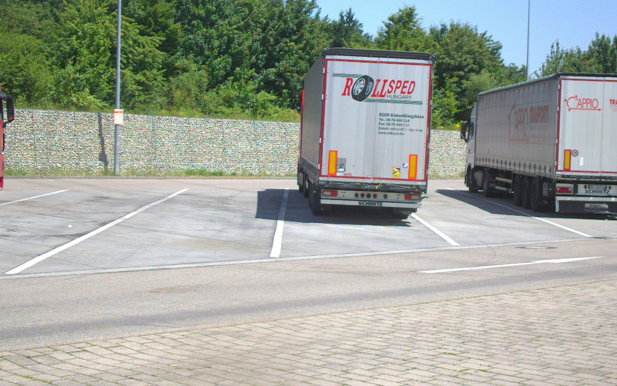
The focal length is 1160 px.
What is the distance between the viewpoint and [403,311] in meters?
10.9

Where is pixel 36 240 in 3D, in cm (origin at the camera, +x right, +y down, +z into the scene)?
(-468, 82, 1996)

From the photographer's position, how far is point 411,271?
54.8 ft

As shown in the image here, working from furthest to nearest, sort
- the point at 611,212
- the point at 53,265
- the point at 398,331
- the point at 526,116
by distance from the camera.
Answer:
the point at 526,116
the point at 611,212
the point at 53,265
the point at 398,331

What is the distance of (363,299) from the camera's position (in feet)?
42.1

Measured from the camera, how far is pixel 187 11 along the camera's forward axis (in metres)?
57.5

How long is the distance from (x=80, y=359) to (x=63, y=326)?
2.36 m

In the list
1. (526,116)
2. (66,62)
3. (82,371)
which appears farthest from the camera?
(66,62)

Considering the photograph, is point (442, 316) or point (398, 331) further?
point (442, 316)

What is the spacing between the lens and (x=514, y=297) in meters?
12.1

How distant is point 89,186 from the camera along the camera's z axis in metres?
38.3

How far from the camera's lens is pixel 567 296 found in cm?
1239

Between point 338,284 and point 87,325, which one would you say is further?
point 338,284

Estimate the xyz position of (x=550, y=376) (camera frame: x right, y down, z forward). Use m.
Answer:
(1.68, 1.26, 8.02)

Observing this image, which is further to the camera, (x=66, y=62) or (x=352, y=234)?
(x=66, y=62)

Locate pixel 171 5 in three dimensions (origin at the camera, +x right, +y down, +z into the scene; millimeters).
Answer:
(-6598, -8956, 55675)

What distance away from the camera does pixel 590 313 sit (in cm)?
1128

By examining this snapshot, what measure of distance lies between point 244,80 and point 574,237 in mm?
33913

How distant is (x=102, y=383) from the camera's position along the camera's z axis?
7303mm

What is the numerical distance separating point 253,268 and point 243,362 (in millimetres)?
8976

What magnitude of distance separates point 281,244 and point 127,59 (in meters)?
32.5

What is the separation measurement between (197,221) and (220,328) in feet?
49.5

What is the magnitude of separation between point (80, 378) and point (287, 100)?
52.5m
